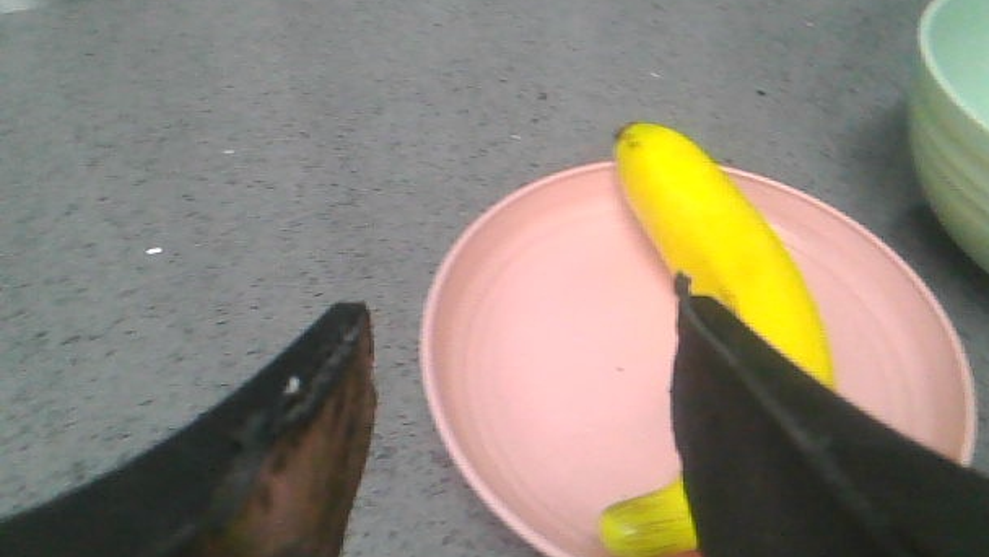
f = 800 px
**For this image, determine the depth of the green bowl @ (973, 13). Measure in centimetres.**
36.6 centimetres.

**I want to know the distance between the gripper fingertips and the banana @ (703, 225). Measure in centimetres.**
Something like 21.9 centimetres.

**To aim at the green bowl, where should the TCP go, across and up or down (centimetres)?**
Just 20.8 centimetres right and 0.7 centimetres up.

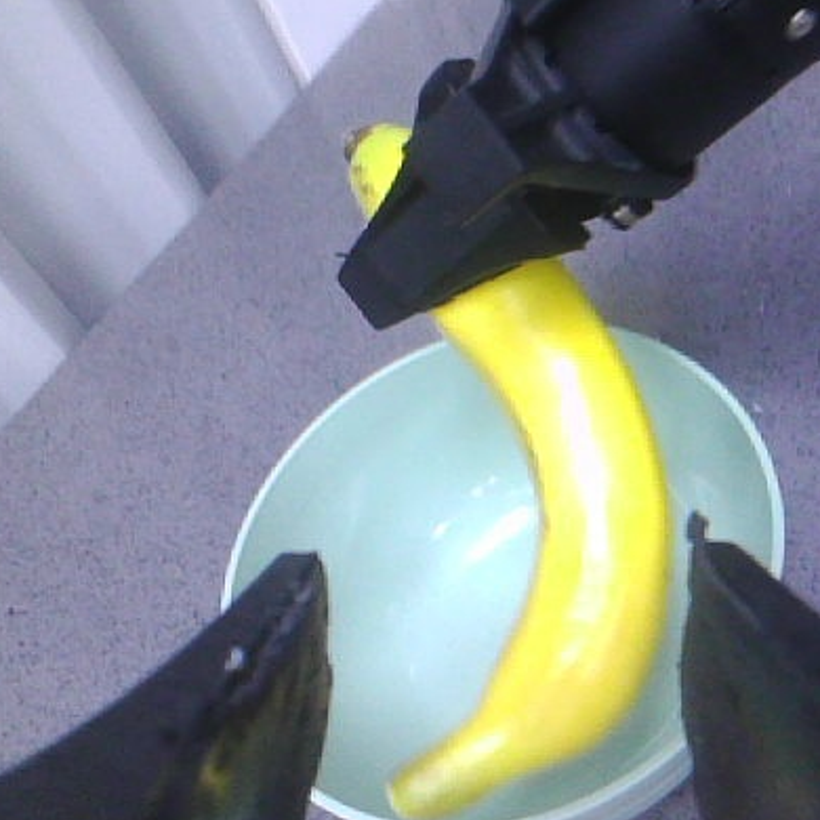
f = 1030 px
**For this image, determine the depth of the banana @ (575, 663). Measure in centimetres.**
30.3 centimetres.

**I want to know the distance between the gripper fingertips and the green bowl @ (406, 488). Measure in centimetres.**
Something like 31.9 centimetres.

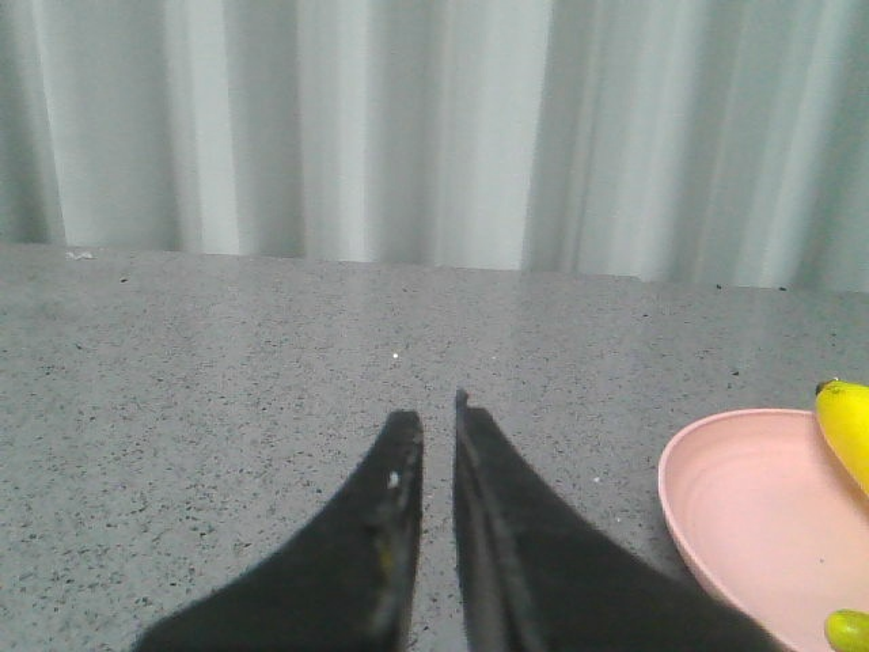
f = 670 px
**For this image, determine the depth of the banana @ (843, 401). Measure in centimetres.**
35.9 centimetres.

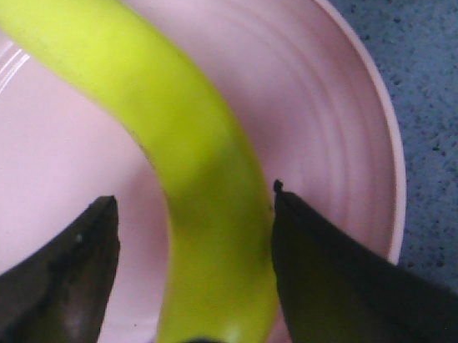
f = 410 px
**For this image, determine the depth of the banana. Measure in centimetres.**
13.9 centimetres.

